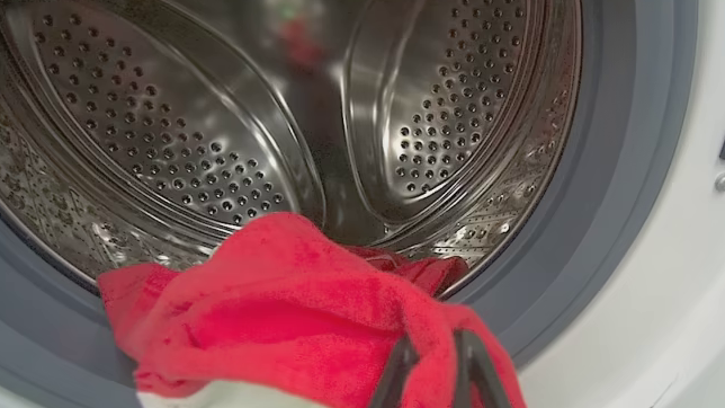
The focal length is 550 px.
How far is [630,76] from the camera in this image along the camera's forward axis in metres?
0.212

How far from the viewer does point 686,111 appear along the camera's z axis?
8.69 inches

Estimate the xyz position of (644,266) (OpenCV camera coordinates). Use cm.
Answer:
(13.8, 3.0, 25.1)

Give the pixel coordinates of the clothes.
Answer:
(275, 319)

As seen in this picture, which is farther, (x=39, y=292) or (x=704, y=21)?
(x=39, y=292)

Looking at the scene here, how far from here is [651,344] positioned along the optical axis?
10.76 inches

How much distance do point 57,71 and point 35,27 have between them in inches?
1.42

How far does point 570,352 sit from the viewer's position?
0.272 meters

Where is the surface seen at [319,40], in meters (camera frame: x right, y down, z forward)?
(-0.037, -0.149, 0.531)

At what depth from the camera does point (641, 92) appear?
21.2cm

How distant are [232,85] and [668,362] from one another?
439mm

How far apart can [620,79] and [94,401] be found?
0.872 feet

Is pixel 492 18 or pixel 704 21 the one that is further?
pixel 492 18

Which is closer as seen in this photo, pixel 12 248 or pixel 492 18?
pixel 12 248

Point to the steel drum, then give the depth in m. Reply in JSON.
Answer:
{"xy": [241, 83], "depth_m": 0.547}

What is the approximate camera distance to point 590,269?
24.7 cm

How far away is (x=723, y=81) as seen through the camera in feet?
0.701

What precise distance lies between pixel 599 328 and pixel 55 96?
46.0 centimetres

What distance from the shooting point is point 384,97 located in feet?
1.828
